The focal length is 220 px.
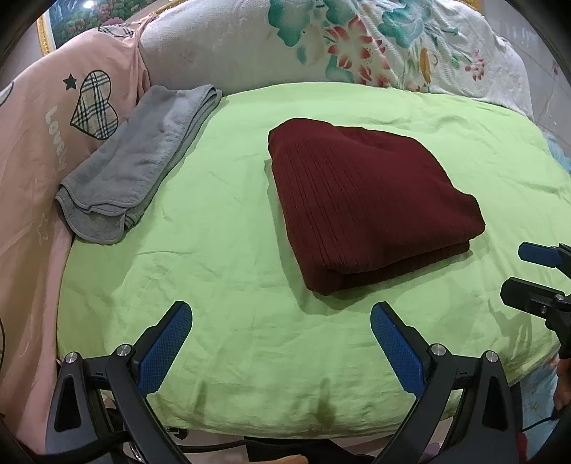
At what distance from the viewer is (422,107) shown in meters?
0.409

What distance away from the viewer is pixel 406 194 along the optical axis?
19.8cm

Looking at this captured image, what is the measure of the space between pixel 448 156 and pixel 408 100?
0.237 meters

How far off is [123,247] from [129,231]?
0.113 ft

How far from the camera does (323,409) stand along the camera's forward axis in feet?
0.504

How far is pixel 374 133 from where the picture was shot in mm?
311

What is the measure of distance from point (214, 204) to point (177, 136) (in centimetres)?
23.8

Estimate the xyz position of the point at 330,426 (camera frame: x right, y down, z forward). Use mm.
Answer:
(44, 170, 144)

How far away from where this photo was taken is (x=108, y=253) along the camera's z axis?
0.291 m

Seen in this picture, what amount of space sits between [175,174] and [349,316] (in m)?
0.394

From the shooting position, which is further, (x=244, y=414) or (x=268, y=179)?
(x=268, y=179)

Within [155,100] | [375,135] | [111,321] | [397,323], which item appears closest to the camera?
[397,323]

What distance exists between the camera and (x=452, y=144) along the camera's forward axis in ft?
1.123

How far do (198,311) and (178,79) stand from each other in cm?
67.2

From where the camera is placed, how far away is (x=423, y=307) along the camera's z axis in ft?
0.616

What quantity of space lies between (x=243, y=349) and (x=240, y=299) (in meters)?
0.053

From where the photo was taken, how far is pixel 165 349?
0.079 m

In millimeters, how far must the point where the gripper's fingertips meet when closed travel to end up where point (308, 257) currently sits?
66

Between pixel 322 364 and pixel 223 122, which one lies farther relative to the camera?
pixel 223 122

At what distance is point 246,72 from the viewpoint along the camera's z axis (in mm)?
489

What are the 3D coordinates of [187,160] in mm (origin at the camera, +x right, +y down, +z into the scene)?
(-199, -167, 412)

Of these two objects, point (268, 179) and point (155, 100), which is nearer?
point (268, 179)

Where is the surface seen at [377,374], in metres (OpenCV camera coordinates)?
(0.087, 0.123, 0.162)

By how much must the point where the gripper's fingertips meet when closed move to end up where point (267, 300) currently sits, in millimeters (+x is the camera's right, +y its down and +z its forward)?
(-15, 27, 89)

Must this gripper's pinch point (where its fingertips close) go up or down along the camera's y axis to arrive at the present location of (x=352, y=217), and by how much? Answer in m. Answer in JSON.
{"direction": "up", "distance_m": 0.055}

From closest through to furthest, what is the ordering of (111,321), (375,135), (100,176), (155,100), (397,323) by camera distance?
(397,323), (111,321), (375,135), (100,176), (155,100)

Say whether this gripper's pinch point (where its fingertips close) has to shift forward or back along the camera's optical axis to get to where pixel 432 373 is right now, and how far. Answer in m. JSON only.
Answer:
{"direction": "back", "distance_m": 0.076}
